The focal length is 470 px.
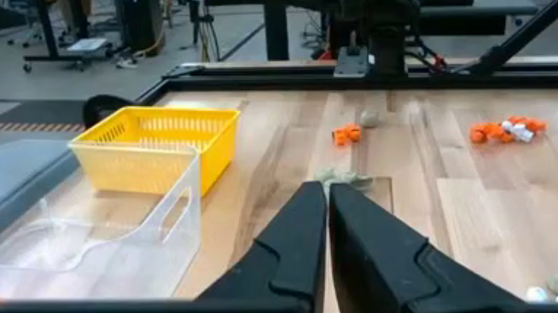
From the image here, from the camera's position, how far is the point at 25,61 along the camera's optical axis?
15.336 feet

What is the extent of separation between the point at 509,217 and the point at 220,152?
0.914 ft

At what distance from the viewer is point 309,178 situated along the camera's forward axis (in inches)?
19.68

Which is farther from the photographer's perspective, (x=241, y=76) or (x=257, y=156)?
(x=241, y=76)

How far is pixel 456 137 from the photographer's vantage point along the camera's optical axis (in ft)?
1.842

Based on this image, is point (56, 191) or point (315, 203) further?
point (56, 191)

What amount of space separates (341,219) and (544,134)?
0.551 meters

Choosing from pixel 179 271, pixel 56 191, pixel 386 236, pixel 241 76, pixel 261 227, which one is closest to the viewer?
pixel 386 236

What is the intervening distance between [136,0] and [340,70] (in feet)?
13.638

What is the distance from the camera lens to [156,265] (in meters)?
0.325

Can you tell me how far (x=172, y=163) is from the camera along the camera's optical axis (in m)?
0.450

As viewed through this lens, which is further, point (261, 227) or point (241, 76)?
point (241, 76)

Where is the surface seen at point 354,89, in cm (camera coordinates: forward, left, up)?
(74.4, -12.0, 10.7)

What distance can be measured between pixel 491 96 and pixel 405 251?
67.4cm

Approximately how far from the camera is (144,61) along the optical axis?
436.3 centimetres

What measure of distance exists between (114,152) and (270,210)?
0.527 feet

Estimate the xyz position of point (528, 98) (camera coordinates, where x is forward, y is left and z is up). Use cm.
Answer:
(65.7, -35.3, 8.3)

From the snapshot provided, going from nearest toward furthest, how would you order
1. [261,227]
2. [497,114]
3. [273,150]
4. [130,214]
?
[261,227], [130,214], [273,150], [497,114]

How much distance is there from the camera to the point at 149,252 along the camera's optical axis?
12.26 inches

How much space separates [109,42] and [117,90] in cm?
112.7

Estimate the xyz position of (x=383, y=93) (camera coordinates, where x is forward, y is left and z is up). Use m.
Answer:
(0.714, -0.160, 0.096)

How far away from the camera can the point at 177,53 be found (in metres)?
4.640

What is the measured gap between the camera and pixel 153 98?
747 mm
